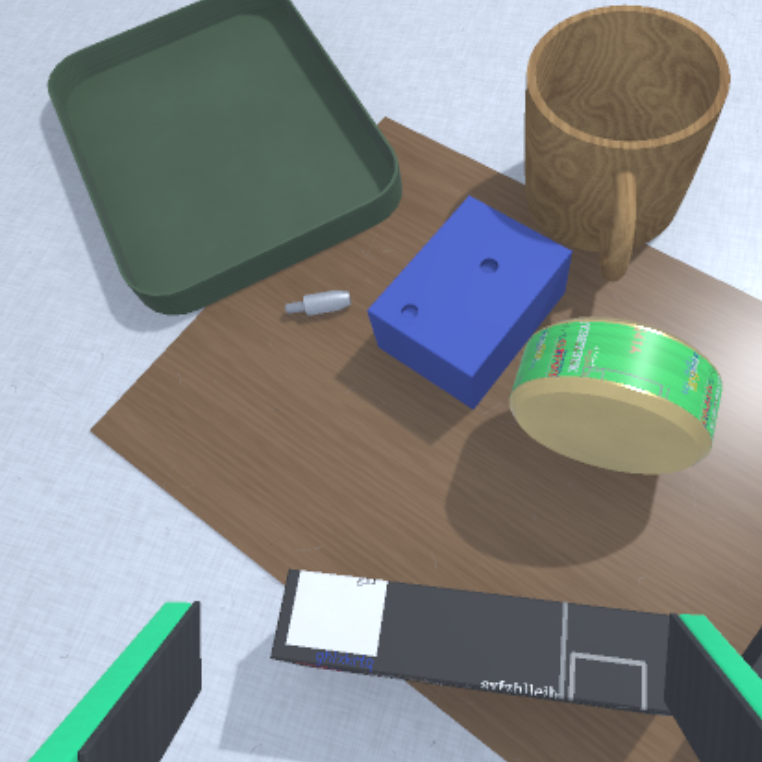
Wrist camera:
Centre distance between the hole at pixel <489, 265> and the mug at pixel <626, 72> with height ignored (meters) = 0.101
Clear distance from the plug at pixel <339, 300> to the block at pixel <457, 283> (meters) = 0.027
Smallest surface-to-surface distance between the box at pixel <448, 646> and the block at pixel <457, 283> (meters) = 0.096
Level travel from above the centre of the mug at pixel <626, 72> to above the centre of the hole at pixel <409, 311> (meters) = 0.146
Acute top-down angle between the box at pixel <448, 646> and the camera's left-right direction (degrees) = 9
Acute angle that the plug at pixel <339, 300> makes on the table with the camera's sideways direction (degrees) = 7
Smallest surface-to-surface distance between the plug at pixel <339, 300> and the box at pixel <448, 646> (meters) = 0.145
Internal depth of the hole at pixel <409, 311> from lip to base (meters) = 0.004
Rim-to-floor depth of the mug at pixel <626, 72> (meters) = 0.080
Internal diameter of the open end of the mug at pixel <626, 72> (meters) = 0.085
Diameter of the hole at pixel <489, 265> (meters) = 0.009
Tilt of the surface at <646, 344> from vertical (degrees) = 83
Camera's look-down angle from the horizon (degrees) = 63
